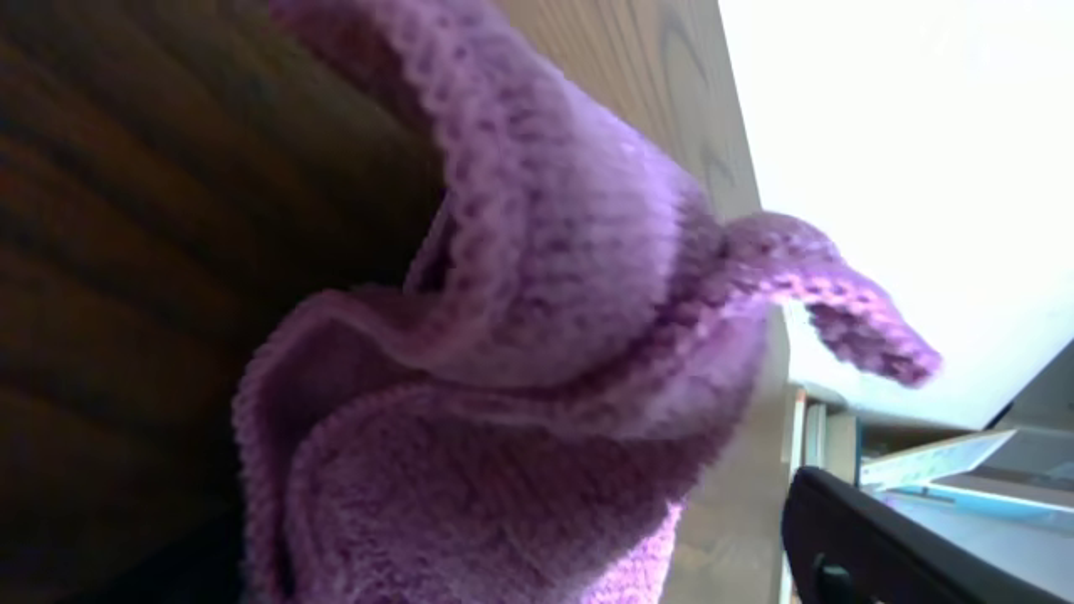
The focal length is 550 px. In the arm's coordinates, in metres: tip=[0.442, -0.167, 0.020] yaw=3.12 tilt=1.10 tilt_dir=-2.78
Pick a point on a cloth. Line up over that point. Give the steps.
Cloth: at (490, 410)
Going straight down, the gripper lands at: (377, 453)
Error right in the image ≈ -0.021 m, after correcting for the viewing angle (in raw pixels, the point is right of the landing spot)
Error up in the image ≈ 0.023 m
Image right, in the arm's axes = (cos(yaw), sin(yaw)) = (cos(3.12), sin(3.12)) = (-1.000, 0.022)
Image up, in the arm's axes = (-sin(yaw), cos(yaw)) = (-0.022, -1.000)
Move = error right × image right + error up × image up = -0.021 × (-1.000, 0.022) + 0.023 × (-0.022, -1.000) = (0.020, -0.023) m
Goal = tip + move = (0.442, -0.167) + (0.020, -0.023) = (0.462, -0.190) m
Length of the move = √(0.020² + (-0.023)²) = 0.030 m
Lined up before moving (within 0.02 m)? 0.030 ≥ 0.02, so no
